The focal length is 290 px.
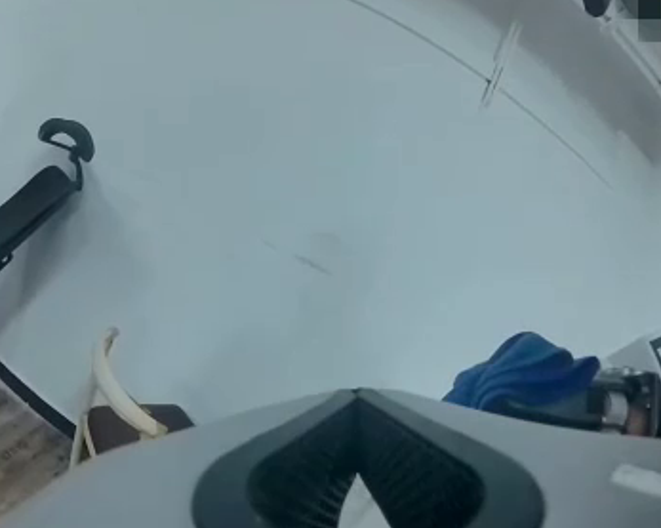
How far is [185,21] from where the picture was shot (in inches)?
36.37

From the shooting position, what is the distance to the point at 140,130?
91.2 centimetres

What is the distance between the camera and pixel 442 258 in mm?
1032

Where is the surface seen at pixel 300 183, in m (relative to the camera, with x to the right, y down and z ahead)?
(-0.107, -0.278, 0.975)

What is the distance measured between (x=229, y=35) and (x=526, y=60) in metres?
1.427

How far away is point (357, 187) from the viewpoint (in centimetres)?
99.7

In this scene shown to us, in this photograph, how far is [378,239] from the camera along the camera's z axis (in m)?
1.004

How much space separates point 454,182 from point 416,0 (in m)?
0.930

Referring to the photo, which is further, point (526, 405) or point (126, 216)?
point (126, 216)

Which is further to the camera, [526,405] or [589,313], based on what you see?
[589,313]

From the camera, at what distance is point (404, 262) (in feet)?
3.333

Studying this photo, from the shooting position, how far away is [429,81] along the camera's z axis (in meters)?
1.030

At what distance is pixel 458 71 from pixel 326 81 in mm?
595

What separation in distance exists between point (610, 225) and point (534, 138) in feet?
2.241

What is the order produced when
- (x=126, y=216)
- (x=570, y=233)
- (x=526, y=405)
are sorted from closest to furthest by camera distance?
(x=526, y=405) < (x=126, y=216) < (x=570, y=233)

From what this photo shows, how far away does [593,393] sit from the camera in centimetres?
13.9

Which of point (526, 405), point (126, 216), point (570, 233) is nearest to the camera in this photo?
point (526, 405)

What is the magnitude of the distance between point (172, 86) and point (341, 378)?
1262 millimetres

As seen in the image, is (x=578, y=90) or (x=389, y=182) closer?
(x=389, y=182)

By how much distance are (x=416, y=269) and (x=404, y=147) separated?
46.4cm

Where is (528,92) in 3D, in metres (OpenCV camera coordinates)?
(0.954, -0.834, 1.086)

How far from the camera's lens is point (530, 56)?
1.095 meters

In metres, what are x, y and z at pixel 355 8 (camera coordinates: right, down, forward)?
(0.094, -1.116, 0.999)
